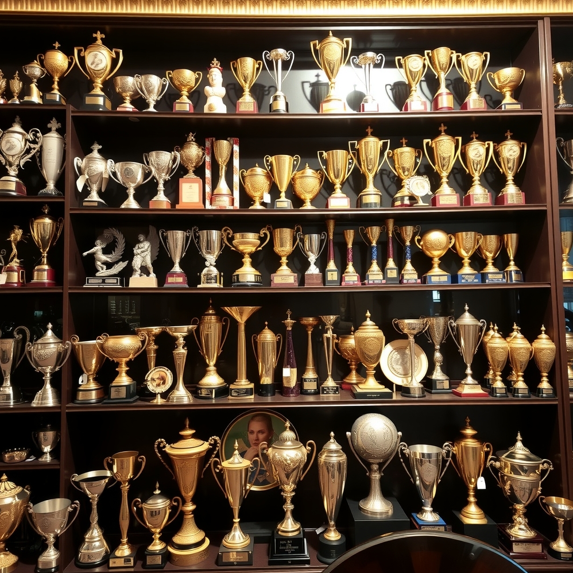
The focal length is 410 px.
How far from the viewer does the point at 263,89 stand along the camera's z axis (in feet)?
7.86

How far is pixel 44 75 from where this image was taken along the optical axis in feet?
7.42

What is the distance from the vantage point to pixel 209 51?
236cm

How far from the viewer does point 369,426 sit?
1967mm

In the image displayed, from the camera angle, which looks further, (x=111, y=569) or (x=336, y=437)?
(x=336, y=437)

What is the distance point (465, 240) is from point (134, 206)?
1.74 metres

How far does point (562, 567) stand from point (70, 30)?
3498mm

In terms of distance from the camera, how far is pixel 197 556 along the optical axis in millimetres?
1908

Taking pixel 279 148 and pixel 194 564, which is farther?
pixel 279 148

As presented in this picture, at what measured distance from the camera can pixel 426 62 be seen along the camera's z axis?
2.28 metres

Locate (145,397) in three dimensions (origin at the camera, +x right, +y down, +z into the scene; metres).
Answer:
(-0.72, 0.57, 2.11)

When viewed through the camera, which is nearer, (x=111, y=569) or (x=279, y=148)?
(x=111, y=569)

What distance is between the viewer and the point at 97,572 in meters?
1.85

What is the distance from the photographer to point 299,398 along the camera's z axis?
2.07 metres

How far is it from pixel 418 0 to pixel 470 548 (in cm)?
236

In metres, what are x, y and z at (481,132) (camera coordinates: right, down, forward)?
(1.12, -0.88, 2.38)

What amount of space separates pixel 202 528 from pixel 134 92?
235 cm

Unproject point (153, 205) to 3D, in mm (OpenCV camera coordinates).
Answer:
(-681, -416, 2110)

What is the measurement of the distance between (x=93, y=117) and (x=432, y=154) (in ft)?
5.97

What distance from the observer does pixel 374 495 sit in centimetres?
201

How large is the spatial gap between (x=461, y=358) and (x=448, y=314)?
259mm
